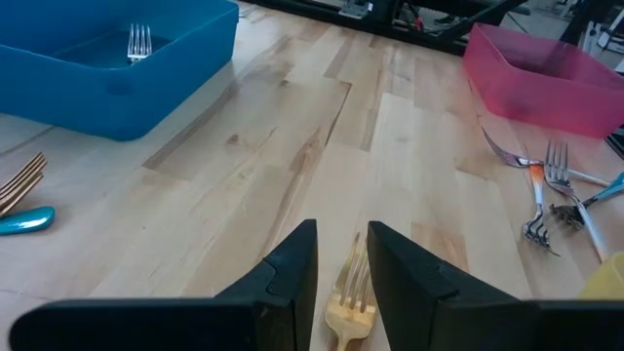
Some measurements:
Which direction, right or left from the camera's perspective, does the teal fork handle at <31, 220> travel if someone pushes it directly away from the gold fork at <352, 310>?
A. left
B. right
A

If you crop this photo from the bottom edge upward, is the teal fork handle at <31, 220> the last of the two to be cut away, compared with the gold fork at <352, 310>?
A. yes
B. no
A

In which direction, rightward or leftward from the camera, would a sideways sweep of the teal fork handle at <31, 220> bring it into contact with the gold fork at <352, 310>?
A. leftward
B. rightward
B

